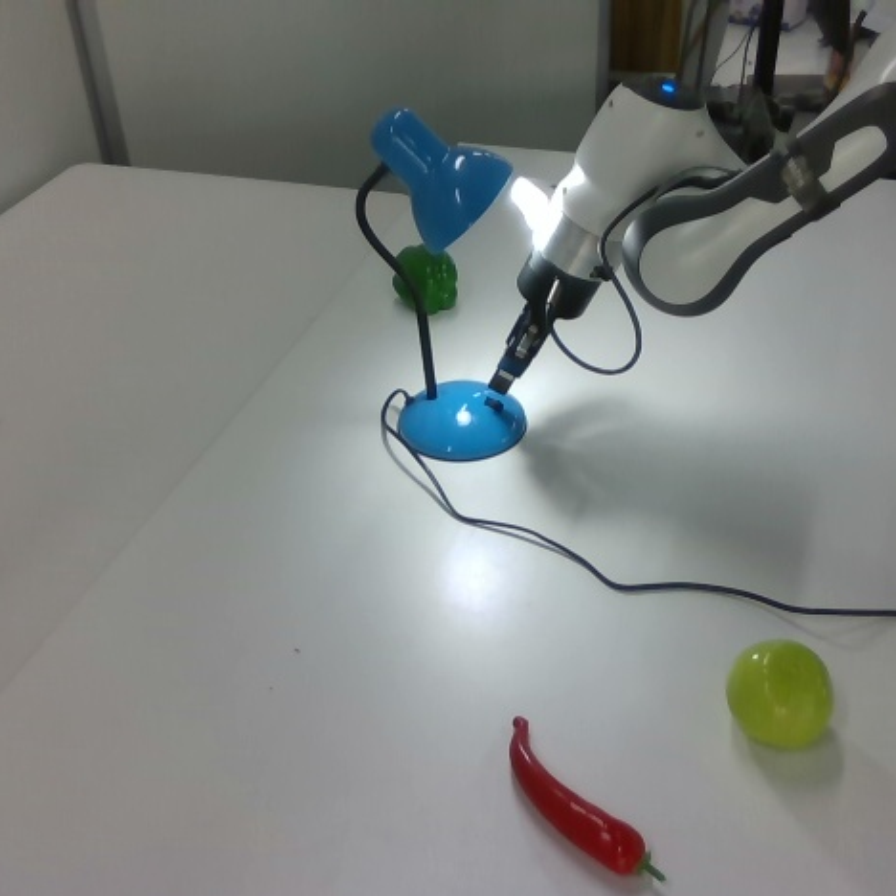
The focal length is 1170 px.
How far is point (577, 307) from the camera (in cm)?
111.4
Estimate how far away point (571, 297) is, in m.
1.10
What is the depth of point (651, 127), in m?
0.98
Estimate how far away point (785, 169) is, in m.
0.89
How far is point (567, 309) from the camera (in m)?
1.11
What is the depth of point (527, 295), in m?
1.11
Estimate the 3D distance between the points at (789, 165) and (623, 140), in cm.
15.8
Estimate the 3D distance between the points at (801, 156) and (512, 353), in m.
0.34
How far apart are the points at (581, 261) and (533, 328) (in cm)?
9.2
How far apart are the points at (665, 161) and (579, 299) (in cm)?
16.1
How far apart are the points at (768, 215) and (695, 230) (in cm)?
5.6
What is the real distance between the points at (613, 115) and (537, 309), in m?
0.20
